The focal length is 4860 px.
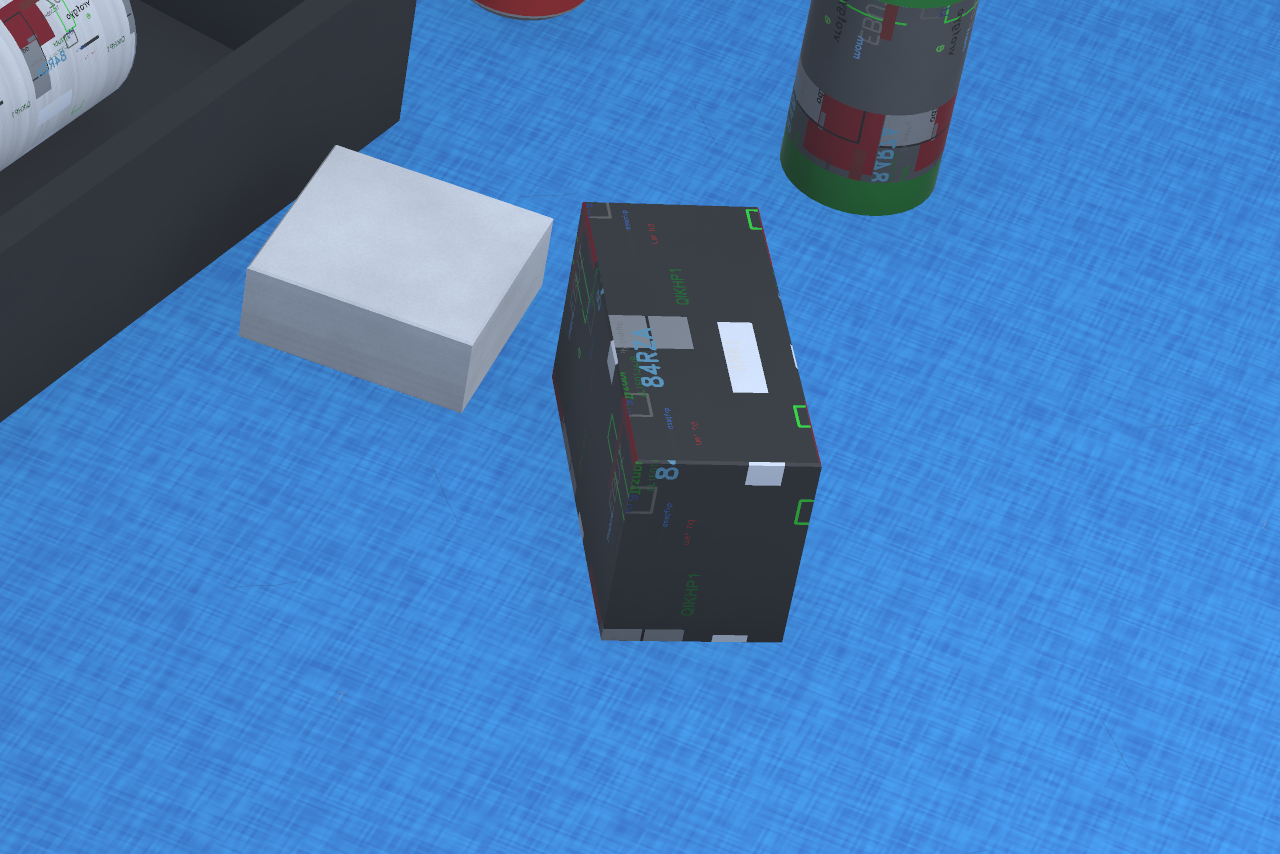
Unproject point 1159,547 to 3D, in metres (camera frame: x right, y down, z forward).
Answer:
(0.173, 0.040, 1.620)

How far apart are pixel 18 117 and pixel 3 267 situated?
0.110 m

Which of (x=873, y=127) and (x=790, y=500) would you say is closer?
(x=790, y=500)

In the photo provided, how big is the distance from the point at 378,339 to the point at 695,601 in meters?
0.153

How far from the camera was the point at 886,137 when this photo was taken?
171.2cm

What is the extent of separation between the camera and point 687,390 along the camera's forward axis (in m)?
1.525

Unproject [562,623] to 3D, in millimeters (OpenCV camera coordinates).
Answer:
(-25, 63, 1549)

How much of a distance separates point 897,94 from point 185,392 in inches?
10.94

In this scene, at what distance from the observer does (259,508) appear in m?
1.569

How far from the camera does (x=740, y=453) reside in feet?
4.939

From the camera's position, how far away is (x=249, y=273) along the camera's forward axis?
161.4 centimetres

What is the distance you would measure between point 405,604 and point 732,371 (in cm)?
12.8

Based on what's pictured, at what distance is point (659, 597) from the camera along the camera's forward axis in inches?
60.44

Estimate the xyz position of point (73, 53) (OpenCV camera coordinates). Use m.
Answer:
(-0.192, -0.127, 1.649)

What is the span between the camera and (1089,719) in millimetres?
1551

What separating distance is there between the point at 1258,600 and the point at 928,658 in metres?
0.122

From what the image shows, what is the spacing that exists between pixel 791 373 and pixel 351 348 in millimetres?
165

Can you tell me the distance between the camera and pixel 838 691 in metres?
1.544

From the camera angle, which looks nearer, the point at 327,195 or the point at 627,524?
the point at 627,524

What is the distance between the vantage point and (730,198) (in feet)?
5.677
